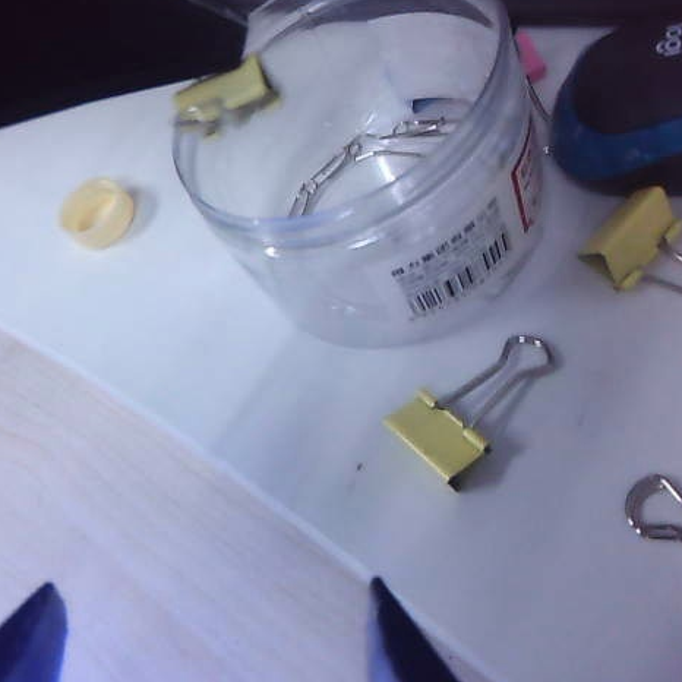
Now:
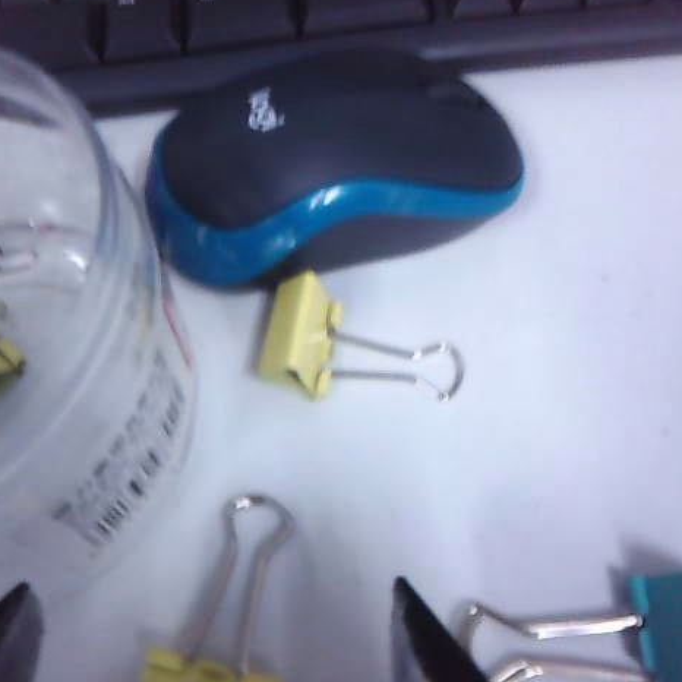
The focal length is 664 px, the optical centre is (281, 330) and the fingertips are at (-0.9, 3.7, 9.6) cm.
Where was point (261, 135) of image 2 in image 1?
[662, 59]
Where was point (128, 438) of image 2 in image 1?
[451, 247]
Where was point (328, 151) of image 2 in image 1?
out of view
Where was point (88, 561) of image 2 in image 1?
[407, 320]
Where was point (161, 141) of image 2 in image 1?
[585, 52]
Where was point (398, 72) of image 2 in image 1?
out of view
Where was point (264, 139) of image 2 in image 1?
[663, 63]
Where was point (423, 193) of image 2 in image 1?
out of view
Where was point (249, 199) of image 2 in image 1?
[629, 112]
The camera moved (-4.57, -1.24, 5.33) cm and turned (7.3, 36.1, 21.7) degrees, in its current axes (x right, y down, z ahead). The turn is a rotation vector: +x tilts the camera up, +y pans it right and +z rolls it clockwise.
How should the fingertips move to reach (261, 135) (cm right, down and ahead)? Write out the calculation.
In image 1: (662, 59)
Lens distortion: small
Corrected for the turn = (662, 59) rotated by (-7.3, -36.1, -21.7) degrees = (118, 143)
Disparity in x = 118 - 261 = -143 px
Pixels from centre = 118 - 281 = -163 px
Depth = (focal length * move right - pixels from centre * move ahead) / disparity = (664 * (-4.57) - (-163) * 5.33) / (-143) = (-3034.48 - (-868.79)) / (-143) = -2165.69 / (-143) = 15.1 cm
Right of the camera = (x - centre x) * depth / focal length = (261 - 281) * 15.1 / 664 = -0.5 cm
Down from the camera = (y - centre y) * depth / focal length = (135 - 330) * 15.1 / 664 = -4.4 cm
From the fingertips = (right, down, depth) - fingertips = (-0.5, -4.4, 15.1) - (-0.9, 3.7, 9.6) = (0.4, -8.1, 5.5) cm
Between the fingers? no
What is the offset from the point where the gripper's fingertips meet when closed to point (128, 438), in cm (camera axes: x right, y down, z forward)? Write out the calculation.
In image 1: (451, 247)
Lens distortion: small
Corrected for the turn = (451, 247) rotated by (-7.3, -36.1, -21.7) degrees = (-3, 355)
Disparity in x = -3 - 128 = -131 px
Pixels from centre = -3 - 281 = -284 px
Depth = (focal length * move right - pixels from centre * move ahead) / disparity = (664 * (-4.57) - (-284) * 5.33) / (-131) = (-3034.48 - (-1513.72)) / (-131) = -1520.76 / (-131) = 11.6 cm
Right of the camera = (x - centre x) * depth / focal length = (128 - 281) * 11.6 / 664 = -2.7 cm
Down from the camera = (y - centre y) * depth / focal length = (438 - 330) * 11.6 / 664 = 1.9 cm
From the fingertips = (right, down, depth) - fingertips = (-2.7, 1.9, 11.6) - (-0.9, 3.7, 9.6) = (-1.8, -1.8, 2.0) cm
Between the fingers? no
